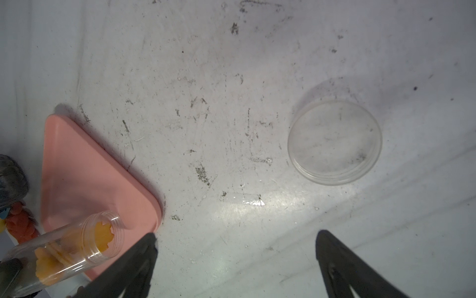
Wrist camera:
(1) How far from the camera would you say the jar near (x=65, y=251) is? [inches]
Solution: 8.8 inches.
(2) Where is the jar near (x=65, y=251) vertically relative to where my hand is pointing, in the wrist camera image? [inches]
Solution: Down 5.1 inches.
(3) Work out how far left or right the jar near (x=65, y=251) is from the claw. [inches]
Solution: Left 9.0 inches.
